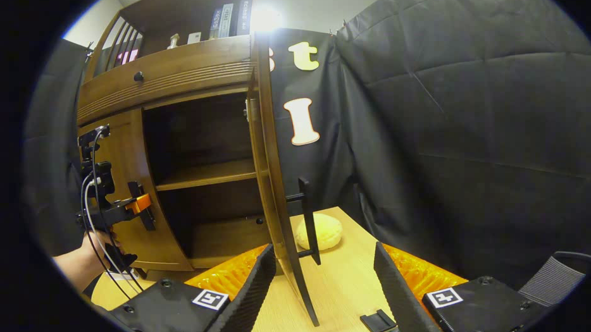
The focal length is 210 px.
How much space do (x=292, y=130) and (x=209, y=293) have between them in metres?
1.181

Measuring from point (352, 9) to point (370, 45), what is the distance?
1.948 ft

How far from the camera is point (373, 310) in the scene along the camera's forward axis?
0.344m

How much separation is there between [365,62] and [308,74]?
0.426m

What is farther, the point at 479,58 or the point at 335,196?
the point at 335,196

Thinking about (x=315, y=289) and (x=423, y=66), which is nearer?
(x=315, y=289)

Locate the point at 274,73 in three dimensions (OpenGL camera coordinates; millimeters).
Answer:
(-150, 670, -1189)

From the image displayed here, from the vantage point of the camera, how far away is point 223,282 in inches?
3.63

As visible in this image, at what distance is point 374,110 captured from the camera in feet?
3.258

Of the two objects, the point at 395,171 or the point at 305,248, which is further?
the point at 395,171

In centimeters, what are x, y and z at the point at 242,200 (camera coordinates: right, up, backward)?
(-23.5, -16.7, -85.6)

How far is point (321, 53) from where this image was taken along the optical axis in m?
1.288

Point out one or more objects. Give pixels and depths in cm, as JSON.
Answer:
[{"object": "table", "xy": [335, 303], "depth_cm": 40.3}]

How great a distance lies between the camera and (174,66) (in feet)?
1.229

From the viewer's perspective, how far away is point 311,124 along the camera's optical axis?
49.11 inches

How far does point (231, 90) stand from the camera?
41.8 centimetres

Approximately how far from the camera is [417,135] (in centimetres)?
71.5

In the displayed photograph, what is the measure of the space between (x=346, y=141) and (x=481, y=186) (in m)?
0.873
